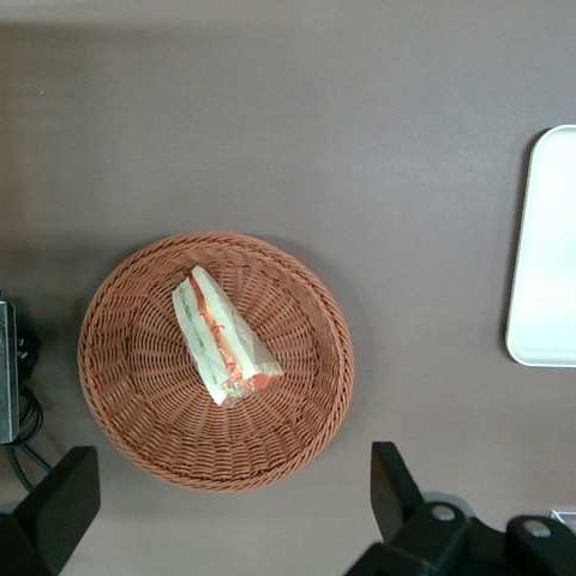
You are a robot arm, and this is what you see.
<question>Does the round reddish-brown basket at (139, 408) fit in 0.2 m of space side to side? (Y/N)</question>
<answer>N.</answer>
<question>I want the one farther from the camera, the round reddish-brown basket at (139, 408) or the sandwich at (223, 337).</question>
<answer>The round reddish-brown basket.</answer>
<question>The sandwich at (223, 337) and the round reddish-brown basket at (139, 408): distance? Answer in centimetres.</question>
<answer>18.0 cm.</answer>
